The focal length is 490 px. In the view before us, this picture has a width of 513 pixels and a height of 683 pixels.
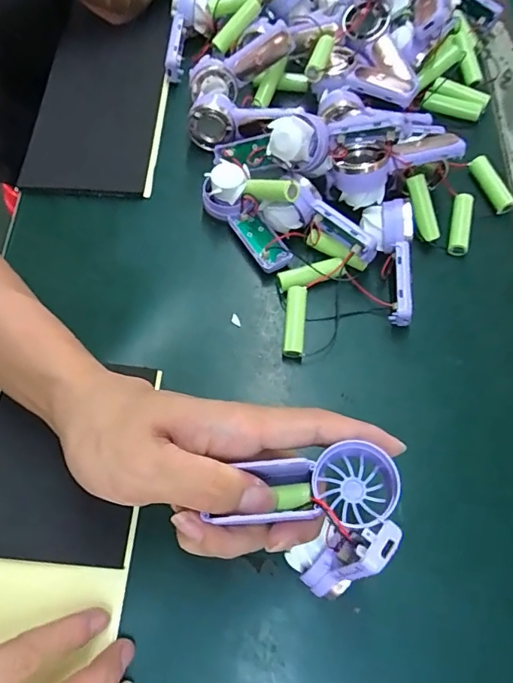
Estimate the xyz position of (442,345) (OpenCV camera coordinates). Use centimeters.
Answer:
(13.5, 0.3, 35.6)

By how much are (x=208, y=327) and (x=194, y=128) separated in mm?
184

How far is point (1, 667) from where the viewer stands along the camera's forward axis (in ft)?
0.725

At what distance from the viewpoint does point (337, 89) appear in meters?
0.420

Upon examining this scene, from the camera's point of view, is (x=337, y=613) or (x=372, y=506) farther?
(x=337, y=613)

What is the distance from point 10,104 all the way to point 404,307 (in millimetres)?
539

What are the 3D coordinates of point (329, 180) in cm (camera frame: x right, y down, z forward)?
(5.7, -12.7, 39.2)

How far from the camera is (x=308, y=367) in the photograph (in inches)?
13.76

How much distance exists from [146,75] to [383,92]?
23.4cm

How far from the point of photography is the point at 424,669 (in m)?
0.268

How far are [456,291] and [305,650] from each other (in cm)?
26.7

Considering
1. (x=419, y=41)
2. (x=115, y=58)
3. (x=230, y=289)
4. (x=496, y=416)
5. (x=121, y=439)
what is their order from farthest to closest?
1. (x=115, y=58)
2. (x=419, y=41)
3. (x=230, y=289)
4. (x=496, y=416)
5. (x=121, y=439)

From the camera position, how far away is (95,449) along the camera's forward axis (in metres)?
0.223

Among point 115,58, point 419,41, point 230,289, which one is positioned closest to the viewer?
point 230,289

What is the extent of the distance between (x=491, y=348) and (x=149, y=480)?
0.870 feet

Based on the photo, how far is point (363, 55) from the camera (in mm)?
435

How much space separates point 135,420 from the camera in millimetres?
231

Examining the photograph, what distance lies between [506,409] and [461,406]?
3.0 cm

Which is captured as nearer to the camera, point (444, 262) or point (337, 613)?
point (337, 613)

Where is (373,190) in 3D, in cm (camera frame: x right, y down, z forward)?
(8.5, -11.0, 36.2)

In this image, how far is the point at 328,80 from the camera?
41.8cm

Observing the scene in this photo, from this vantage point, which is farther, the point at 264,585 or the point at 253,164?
the point at 253,164

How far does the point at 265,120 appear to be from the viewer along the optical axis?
0.397 meters
